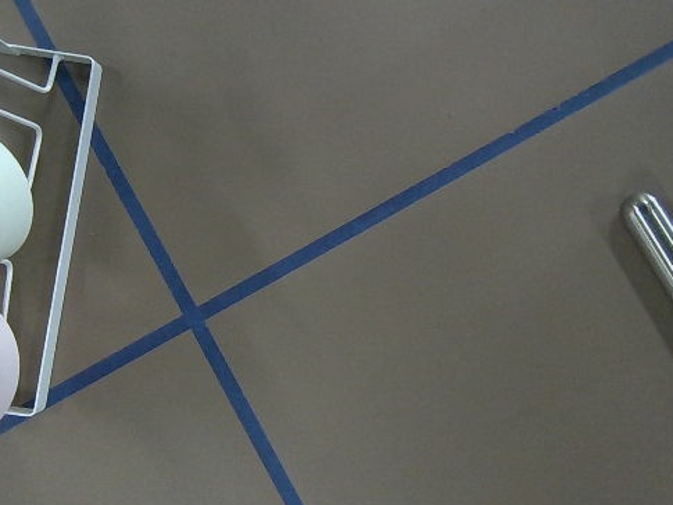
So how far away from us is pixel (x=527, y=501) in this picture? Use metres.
0.402 m.

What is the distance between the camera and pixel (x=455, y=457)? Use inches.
15.9 in.

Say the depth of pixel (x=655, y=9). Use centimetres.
41.2 cm.

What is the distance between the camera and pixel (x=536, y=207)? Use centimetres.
40.8 cm.

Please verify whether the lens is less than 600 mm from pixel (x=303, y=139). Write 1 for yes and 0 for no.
1

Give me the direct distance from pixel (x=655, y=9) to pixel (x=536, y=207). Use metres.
0.150 m.

